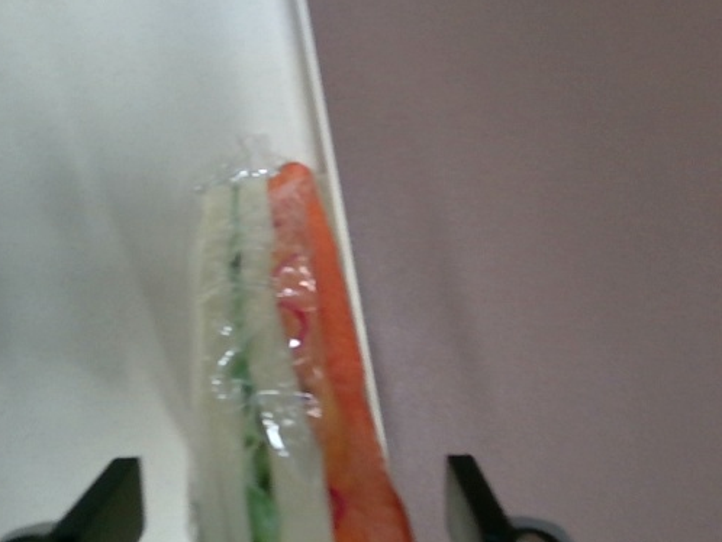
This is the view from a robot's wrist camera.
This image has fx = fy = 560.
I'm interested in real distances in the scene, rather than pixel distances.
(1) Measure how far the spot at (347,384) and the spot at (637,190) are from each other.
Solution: Roughly 175 mm in a straight line.
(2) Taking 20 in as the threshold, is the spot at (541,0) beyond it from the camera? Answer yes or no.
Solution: no
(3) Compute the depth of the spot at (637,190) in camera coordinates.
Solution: About 260 mm.
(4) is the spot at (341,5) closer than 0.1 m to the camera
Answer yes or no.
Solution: no
